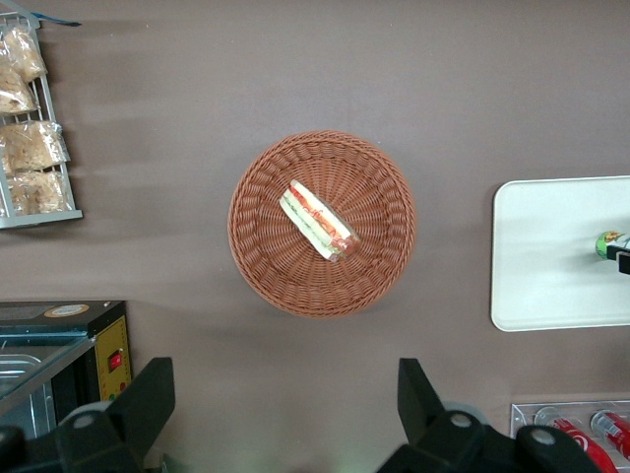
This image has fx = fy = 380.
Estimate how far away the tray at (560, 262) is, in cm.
65.0
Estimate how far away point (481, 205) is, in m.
0.624
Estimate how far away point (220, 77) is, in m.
0.584
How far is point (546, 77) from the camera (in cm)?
59.2
